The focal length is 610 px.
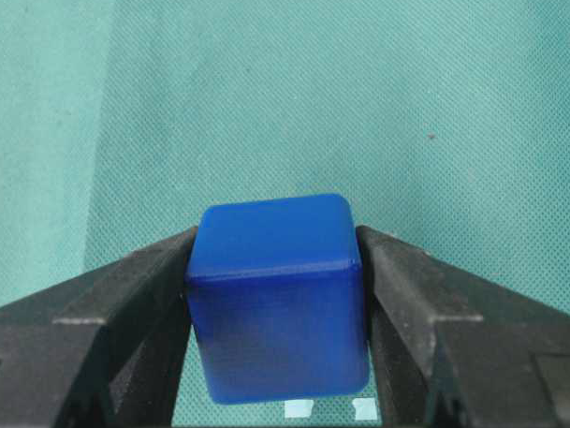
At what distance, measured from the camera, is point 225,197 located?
8.42 inches

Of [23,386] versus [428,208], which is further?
[428,208]

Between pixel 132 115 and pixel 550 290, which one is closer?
pixel 550 290

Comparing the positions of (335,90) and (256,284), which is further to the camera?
(335,90)

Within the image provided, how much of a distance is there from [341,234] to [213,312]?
3.3cm

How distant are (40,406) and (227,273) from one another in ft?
0.187

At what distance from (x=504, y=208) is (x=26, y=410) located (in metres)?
0.172

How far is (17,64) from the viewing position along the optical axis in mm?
231

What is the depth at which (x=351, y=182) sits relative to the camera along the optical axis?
21.4cm

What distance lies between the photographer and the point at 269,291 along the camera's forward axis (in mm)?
132

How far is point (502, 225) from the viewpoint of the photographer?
0.208m

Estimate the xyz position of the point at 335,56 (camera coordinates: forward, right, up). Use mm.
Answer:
(225, 19, 58)

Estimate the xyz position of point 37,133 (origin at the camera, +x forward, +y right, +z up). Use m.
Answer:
(0.222, -0.090, 0.029)

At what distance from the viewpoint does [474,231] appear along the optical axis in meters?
0.208

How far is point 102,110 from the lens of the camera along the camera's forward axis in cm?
22.4

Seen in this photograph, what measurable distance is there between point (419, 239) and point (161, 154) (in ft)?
0.314

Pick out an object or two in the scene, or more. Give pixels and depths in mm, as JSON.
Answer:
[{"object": "designated position", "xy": [298, 407], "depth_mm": 194}, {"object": "blue block", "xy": [277, 298], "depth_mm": 132}]

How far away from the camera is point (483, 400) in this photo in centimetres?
7.8
